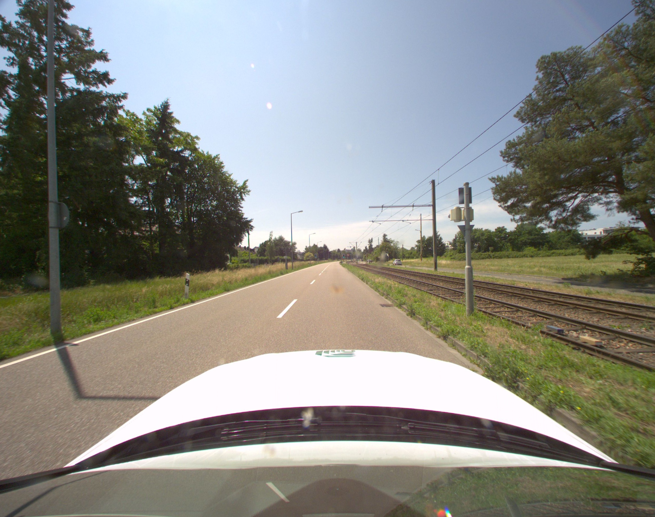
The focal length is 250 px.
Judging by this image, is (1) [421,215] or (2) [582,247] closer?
(2) [582,247]

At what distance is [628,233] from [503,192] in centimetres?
907

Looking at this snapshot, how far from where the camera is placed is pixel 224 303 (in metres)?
9.21

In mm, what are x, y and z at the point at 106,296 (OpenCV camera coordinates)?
(-7109, 1243, 7734)

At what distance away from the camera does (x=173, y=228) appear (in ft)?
92.0

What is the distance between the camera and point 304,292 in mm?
11596

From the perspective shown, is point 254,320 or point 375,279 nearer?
point 254,320

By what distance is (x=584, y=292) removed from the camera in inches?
418

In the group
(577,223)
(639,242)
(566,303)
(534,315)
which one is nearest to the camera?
(534,315)

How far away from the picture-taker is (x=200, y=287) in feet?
40.6

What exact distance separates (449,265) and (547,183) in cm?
2692

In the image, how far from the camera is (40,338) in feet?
16.3

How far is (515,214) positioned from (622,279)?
725cm

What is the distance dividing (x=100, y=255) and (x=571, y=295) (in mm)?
32988

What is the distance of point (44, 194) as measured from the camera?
52.5ft

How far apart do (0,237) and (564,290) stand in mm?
33439

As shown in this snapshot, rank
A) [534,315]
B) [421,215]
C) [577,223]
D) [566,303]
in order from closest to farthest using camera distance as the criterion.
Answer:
[534,315] → [566,303] → [577,223] → [421,215]

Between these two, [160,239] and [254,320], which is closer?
[254,320]

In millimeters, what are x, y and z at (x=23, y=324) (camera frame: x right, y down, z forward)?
(-7115, 1535, 5644)

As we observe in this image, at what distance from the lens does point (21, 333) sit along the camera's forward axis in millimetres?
4970

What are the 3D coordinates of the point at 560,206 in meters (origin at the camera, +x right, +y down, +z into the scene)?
(16.42, -3.62, 17.62)

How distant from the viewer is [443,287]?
47.5 ft

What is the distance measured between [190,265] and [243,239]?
7843mm
